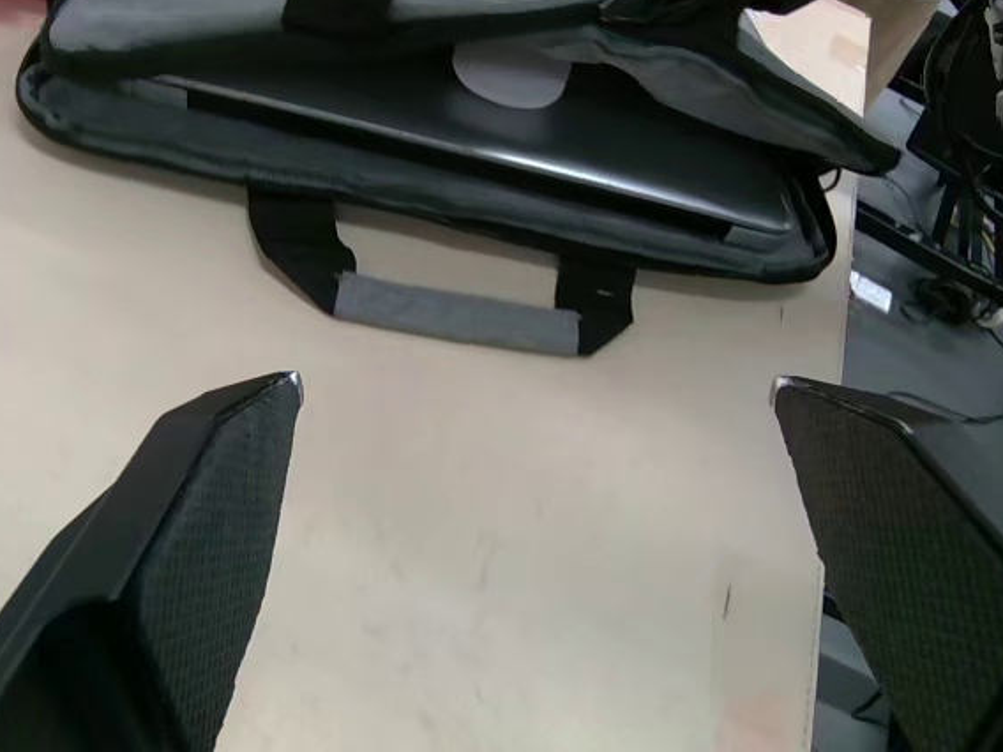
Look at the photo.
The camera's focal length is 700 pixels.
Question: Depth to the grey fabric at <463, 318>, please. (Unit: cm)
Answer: 26.5 centimeters

